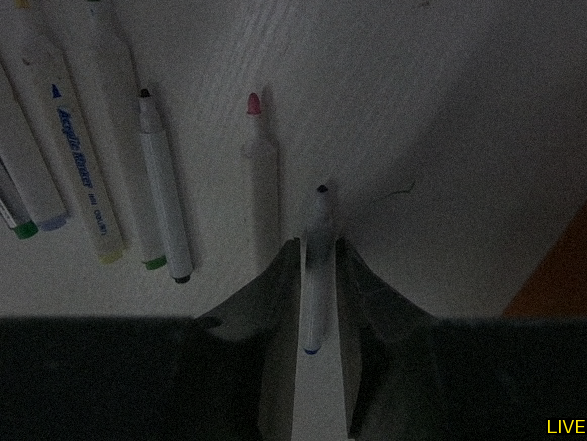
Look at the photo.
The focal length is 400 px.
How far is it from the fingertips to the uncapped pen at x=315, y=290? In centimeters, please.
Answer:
2 cm
